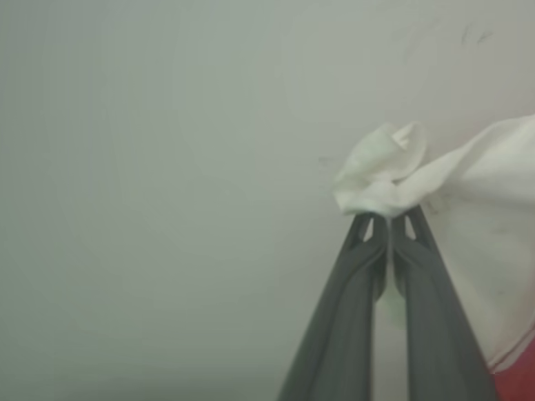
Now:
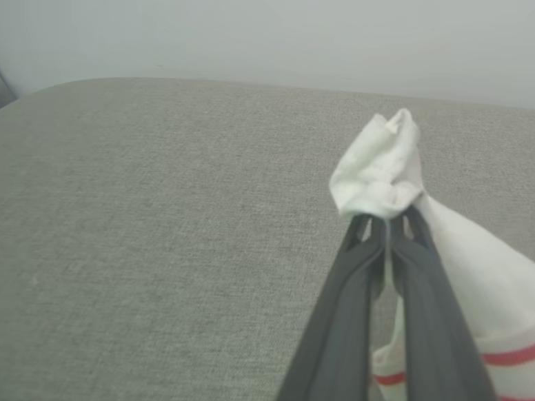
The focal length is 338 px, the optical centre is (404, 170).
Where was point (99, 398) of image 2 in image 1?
out of view
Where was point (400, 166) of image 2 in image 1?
moved
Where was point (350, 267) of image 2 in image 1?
on the gripper
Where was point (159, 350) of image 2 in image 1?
out of view
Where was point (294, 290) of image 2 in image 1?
out of view
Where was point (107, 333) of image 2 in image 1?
out of view
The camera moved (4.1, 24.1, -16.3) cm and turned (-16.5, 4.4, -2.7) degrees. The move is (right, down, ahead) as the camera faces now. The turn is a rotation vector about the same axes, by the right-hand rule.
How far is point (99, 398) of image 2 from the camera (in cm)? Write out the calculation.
Match in image 1: out of view, so can't triangulate
Depth ~ 14.0 cm
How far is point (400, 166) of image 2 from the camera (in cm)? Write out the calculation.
Match in image 1: it moved, so can't triangulate
Depth ~ 9.0 cm
